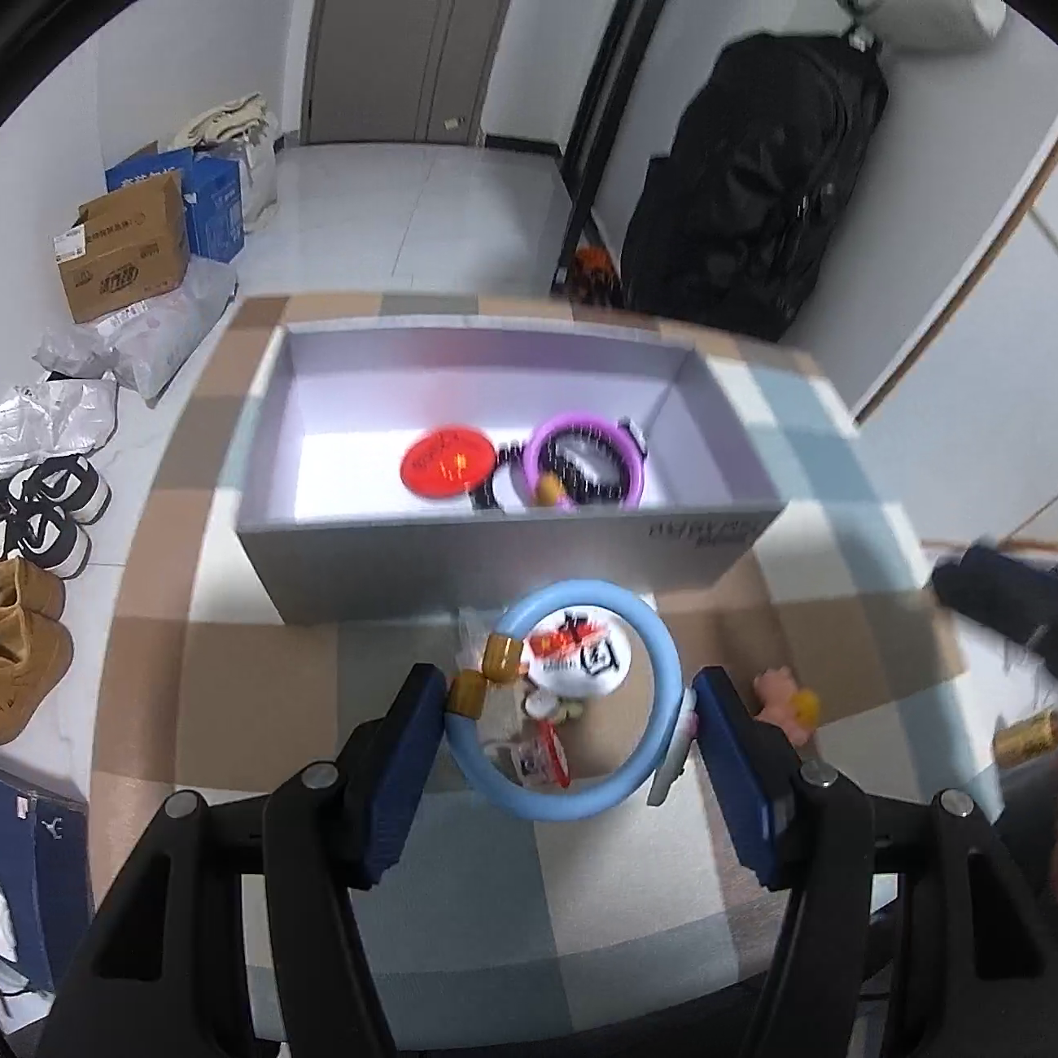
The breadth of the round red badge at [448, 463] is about 4.3 cm.
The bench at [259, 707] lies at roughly 14.5 cm from the camera.
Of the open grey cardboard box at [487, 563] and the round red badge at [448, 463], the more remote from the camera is the round red badge.
